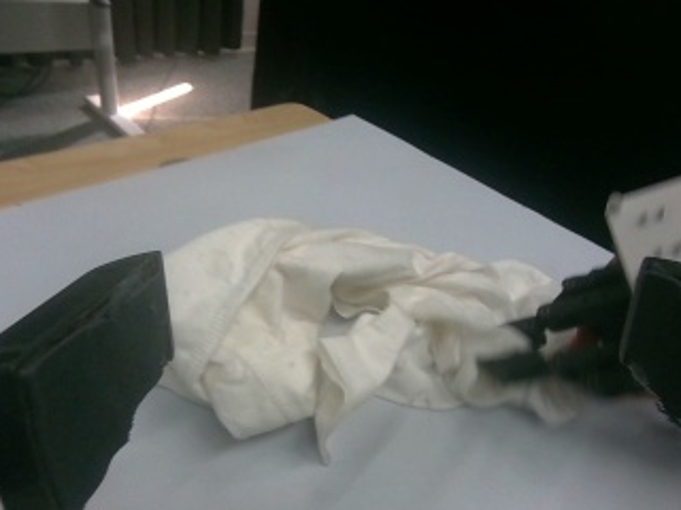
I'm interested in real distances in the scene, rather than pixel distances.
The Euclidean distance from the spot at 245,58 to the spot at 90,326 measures 104.4 inches.
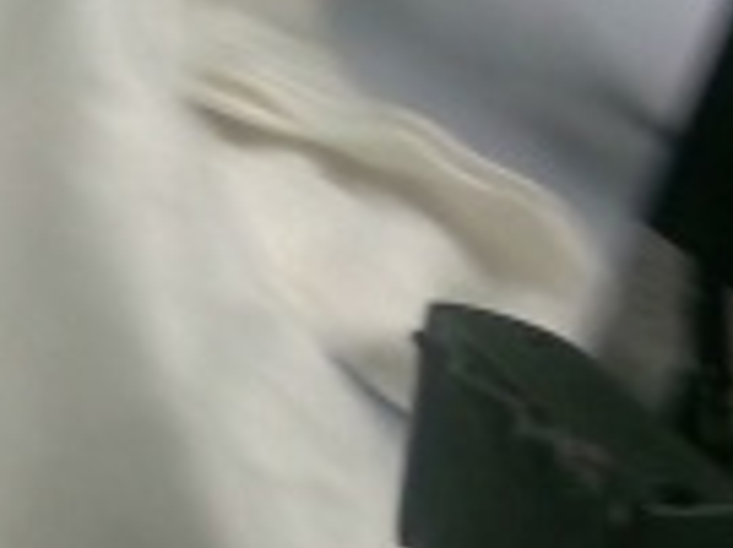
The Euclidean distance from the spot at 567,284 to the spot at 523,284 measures 0.5 inches.
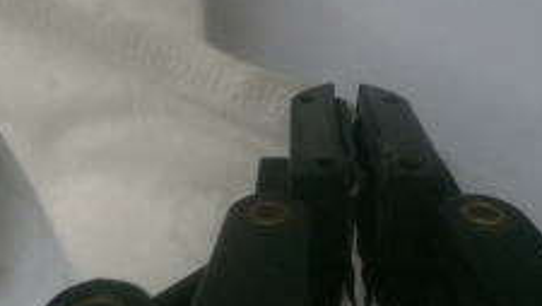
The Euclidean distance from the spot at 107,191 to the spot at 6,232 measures 0.9 inches.
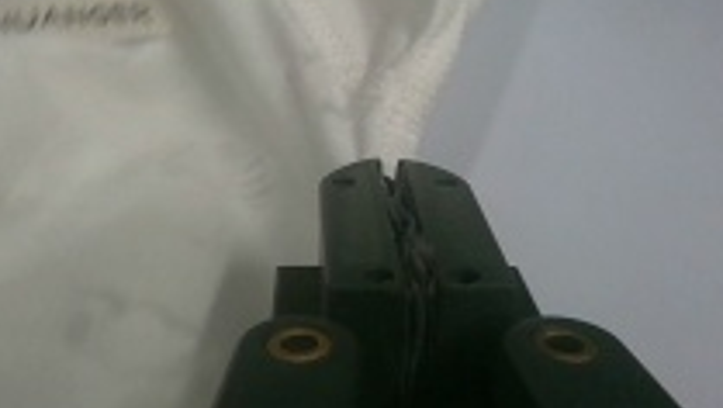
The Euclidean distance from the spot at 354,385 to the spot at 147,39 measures 3.9 inches.
